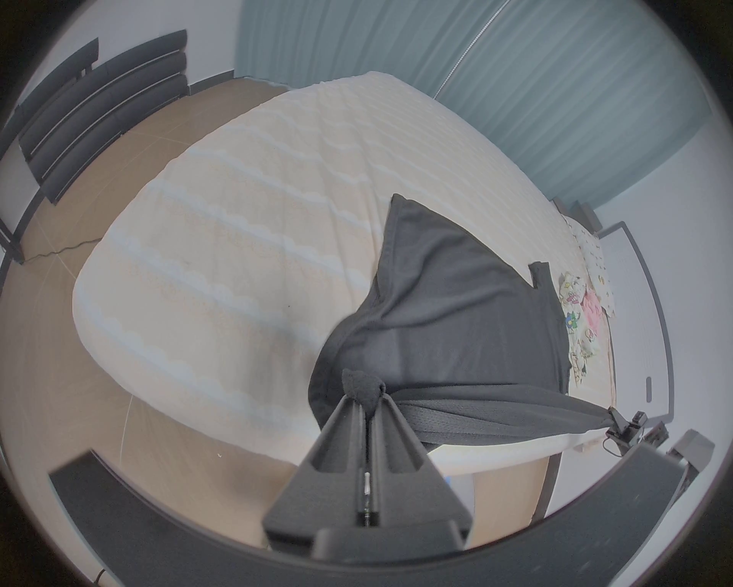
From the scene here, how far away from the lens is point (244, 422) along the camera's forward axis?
0.133 metres

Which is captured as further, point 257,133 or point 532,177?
point 532,177

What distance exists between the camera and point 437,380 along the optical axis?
0.203m

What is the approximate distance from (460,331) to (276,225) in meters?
0.254

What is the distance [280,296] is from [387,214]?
0.182 m

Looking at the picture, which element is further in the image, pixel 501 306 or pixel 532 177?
pixel 532 177

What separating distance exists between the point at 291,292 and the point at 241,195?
0.443 feet

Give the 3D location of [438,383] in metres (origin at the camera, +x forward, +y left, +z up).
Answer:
(0.202, -0.081, -0.099)

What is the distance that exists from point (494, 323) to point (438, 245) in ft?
0.493

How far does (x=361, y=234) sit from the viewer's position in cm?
23.9

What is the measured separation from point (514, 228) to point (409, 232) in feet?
1.343

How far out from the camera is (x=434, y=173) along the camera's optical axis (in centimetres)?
37.2

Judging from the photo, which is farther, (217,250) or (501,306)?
(501,306)

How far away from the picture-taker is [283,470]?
5.08 inches

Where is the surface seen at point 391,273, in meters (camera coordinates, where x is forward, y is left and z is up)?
(0.221, -0.029, 0.024)

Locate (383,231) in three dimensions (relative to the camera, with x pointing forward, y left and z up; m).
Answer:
(0.250, -0.024, 0.081)

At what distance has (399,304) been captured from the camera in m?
0.210

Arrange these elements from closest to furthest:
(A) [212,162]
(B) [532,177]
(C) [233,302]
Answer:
(C) [233,302]
(A) [212,162]
(B) [532,177]

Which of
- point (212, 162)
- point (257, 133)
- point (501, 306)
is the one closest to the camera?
point (212, 162)

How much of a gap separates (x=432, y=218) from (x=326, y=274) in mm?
196

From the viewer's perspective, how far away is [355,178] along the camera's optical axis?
271 mm

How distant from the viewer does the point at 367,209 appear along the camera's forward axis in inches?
10.08

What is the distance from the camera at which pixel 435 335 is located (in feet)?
0.719
